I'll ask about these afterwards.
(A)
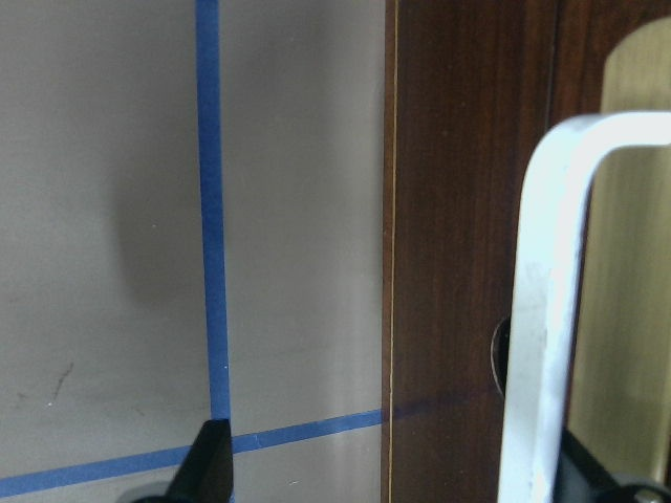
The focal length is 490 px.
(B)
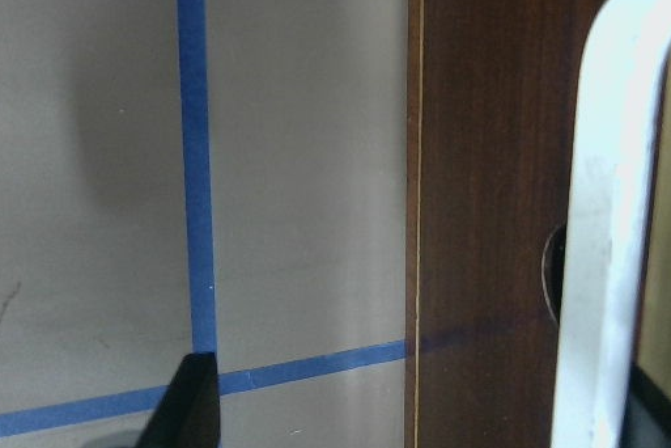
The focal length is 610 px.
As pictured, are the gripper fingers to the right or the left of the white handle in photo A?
Left
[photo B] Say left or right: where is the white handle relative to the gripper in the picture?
Right
